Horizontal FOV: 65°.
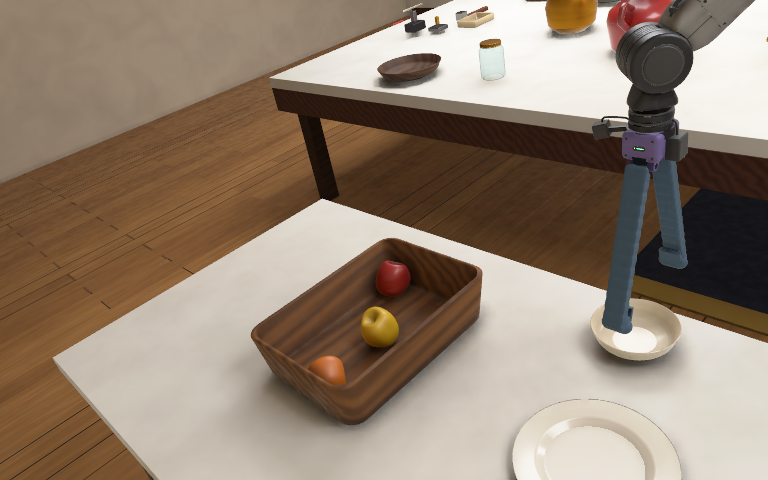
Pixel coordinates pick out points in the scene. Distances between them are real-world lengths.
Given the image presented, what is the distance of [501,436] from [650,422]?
272 mm

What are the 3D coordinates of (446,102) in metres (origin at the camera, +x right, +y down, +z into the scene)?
(0.270, -0.593, 2.617)

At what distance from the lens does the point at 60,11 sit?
17.690 ft

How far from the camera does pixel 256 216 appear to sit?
3.869 meters

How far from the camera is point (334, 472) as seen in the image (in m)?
1.171

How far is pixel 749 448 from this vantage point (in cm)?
105.1

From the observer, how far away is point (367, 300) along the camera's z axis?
1611mm

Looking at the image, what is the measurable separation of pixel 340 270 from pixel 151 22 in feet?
17.735

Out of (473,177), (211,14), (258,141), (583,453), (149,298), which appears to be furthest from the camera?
(211,14)

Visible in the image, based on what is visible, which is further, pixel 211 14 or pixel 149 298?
pixel 211 14

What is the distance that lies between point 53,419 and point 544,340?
219.7 cm

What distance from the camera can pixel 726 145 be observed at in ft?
6.152

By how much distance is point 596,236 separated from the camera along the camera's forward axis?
2972mm

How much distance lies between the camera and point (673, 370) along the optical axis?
1.229 meters

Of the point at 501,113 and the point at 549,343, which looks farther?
the point at 501,113

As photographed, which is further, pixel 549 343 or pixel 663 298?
pixel 663 298

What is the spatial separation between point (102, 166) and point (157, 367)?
4.283 meters

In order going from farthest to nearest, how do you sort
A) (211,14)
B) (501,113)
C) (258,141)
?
1. (211,14)
2. (258,141)
3. (501,113)

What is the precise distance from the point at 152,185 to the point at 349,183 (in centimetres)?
168.1

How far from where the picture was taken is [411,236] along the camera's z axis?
6.133 feet

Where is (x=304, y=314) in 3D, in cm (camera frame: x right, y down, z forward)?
(-19.5, 18.2, 148.5)

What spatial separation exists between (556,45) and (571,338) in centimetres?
205.5

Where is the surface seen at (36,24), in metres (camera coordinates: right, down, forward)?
(-3.031, -1.880, 5.288)
